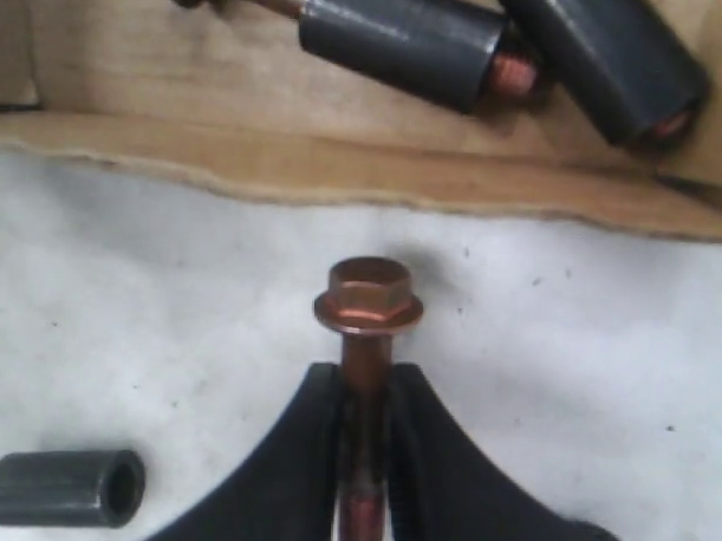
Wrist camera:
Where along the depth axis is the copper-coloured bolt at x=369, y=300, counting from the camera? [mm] It's 103 mm away.
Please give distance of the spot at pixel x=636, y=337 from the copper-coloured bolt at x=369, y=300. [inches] My estimate is 2.5 in.
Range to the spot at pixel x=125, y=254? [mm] 141 mm or so.
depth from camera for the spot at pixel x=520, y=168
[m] Roughly 0.115 m from the viewpoint.
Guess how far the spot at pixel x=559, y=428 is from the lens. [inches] Around 5.3 in.
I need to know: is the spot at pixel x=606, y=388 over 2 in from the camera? Yes
